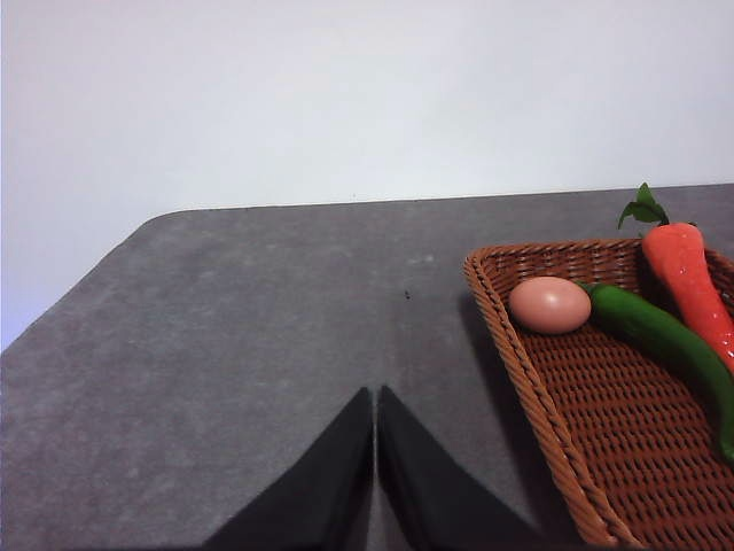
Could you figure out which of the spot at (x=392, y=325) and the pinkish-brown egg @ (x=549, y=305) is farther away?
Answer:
spot at (x=392, y=325)
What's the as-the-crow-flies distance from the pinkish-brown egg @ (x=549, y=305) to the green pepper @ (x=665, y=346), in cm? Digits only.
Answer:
8.3
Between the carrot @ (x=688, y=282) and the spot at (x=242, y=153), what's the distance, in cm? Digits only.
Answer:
58.7
